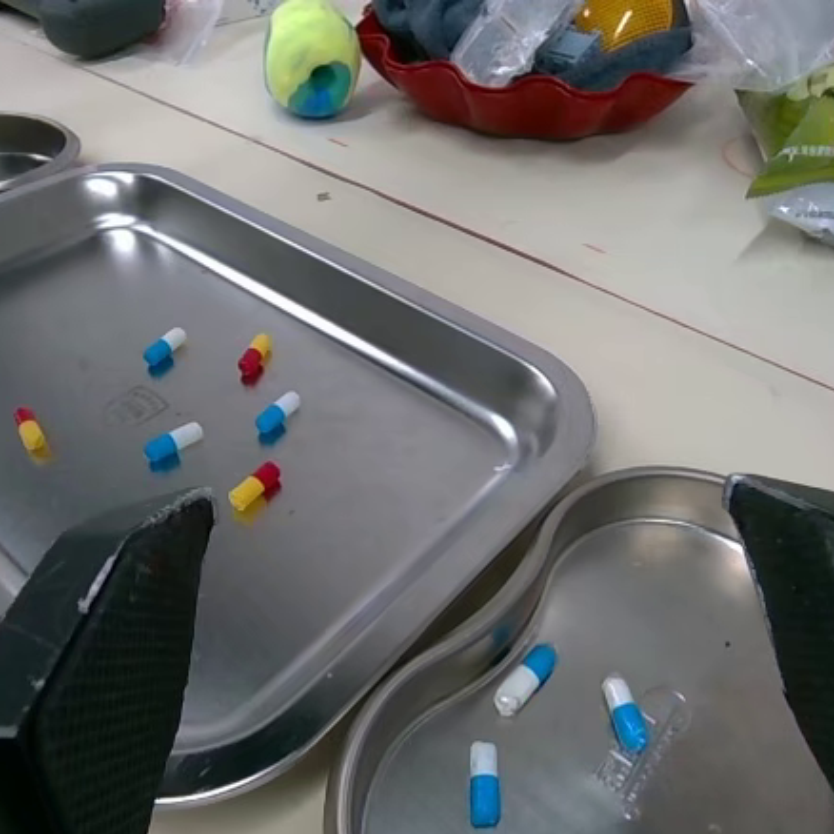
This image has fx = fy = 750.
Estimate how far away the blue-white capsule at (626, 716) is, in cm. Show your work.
Actual size ≈ 2.0 cm
Opposite edges: (614, 677), (638, 751)
Size in pixels = √((638 − 614)² + (751 − 677)²) = 78 px
Distance = focal length × actual size / size in pixels = 750 × 2.0 / 78 = 19.2 cm
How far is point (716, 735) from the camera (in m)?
0.198
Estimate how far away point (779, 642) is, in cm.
9.1
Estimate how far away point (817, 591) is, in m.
0.081
